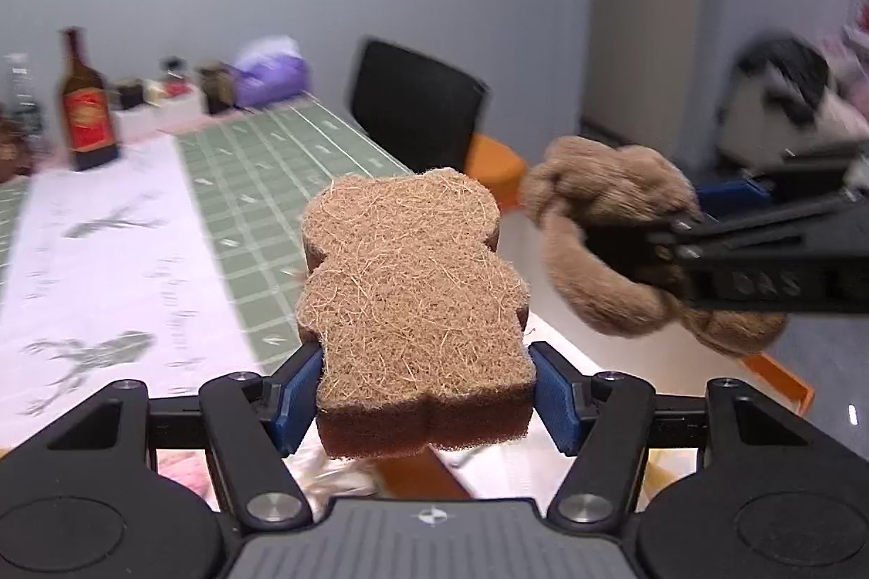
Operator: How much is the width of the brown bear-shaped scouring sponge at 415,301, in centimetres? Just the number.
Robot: 6.8
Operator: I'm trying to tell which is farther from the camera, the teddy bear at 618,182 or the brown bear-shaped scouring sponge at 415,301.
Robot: teddy bear
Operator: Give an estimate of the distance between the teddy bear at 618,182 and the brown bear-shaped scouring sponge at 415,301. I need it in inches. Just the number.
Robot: 4.3
